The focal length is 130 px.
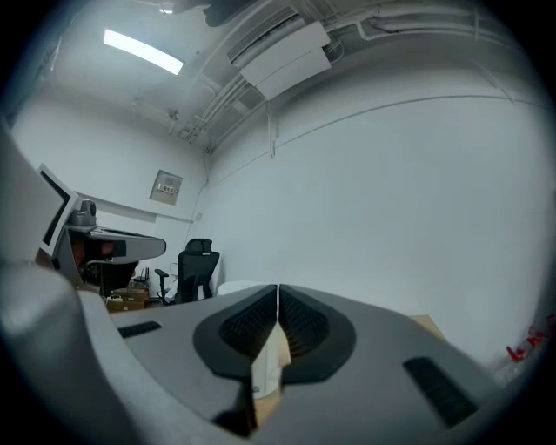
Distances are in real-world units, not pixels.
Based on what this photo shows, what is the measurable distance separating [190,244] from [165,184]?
147.4 cm

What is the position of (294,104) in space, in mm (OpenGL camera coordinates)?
(198, 1409, -1255)

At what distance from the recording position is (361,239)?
0.633 meters

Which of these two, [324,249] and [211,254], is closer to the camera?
[324,249]

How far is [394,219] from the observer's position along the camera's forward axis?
1.772 ft

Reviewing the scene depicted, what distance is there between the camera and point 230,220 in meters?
1.461

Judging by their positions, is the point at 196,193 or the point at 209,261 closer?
the point at 209,261

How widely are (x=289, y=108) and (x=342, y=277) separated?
5.994 feet

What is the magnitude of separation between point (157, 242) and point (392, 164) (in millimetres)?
990

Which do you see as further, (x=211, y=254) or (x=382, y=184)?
(x=211, y=254)

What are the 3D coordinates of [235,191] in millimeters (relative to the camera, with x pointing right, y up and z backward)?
(-514, 377, -1516)

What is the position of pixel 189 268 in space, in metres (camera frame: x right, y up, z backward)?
(-0.827, -0.432, -1.057)

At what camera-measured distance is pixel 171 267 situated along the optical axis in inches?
67.72

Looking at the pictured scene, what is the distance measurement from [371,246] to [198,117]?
264.3 cm

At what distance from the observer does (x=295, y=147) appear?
106.0 cm

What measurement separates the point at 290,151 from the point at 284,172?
0.215 meters

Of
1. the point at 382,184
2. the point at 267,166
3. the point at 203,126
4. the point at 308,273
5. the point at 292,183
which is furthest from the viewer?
the point at 203,126

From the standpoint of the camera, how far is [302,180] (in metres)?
0.950

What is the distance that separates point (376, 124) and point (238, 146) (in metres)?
1.747

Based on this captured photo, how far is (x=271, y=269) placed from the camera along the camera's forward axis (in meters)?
0.972

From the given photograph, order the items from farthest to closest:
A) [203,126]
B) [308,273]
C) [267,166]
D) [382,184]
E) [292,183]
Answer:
[203,126], [267,166], [292,183], [308,273], [382,184]

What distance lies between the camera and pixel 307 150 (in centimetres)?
97.2

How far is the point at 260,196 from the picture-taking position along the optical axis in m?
1.211
